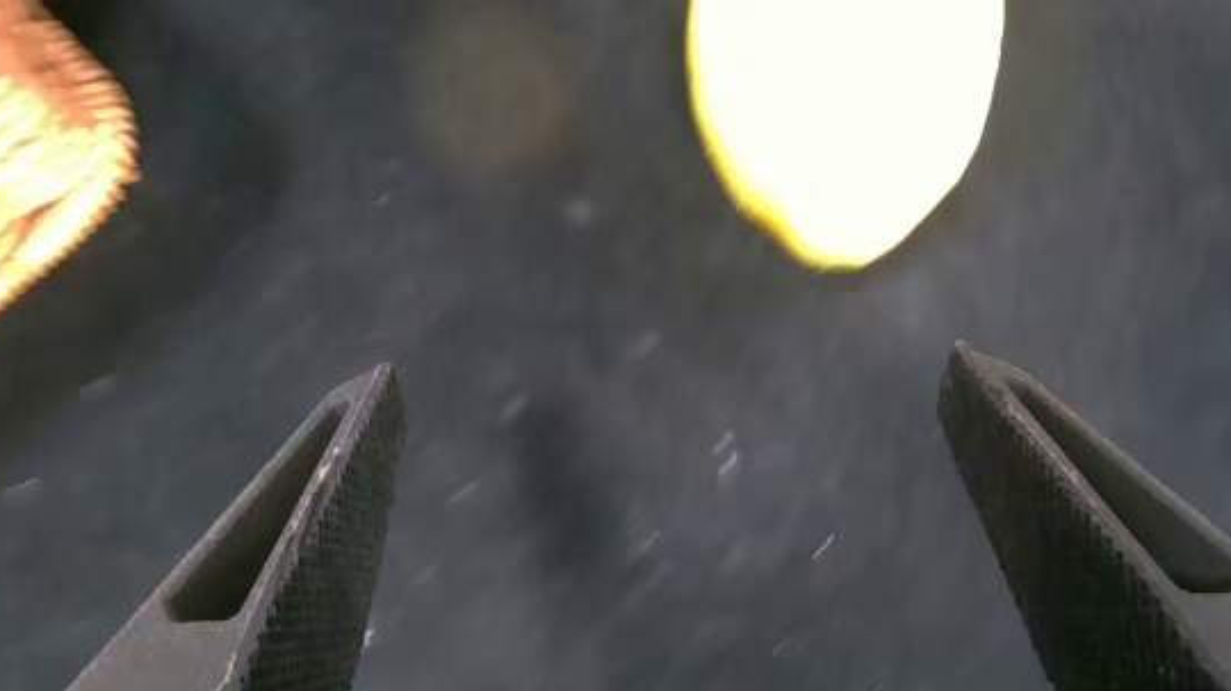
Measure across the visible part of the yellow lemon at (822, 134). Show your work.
Actual size ≈ 6.2 cm
Opposite edges: (703, 134), (981, 134)
Apparent size = 981 - 703 = 278 px
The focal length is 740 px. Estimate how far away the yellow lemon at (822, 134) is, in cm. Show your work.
Depth = focal length * actual size / apparent size = 740 * 6.2 / 278 = 16.5 cm
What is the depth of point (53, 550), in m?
0.16
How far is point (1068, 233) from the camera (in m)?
0.21
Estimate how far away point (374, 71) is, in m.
0.18
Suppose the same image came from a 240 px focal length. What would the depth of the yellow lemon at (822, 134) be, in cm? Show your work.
Depth = focal length * actual size / apparent size = 240 * 6.2 / 278 = 5.4 cm
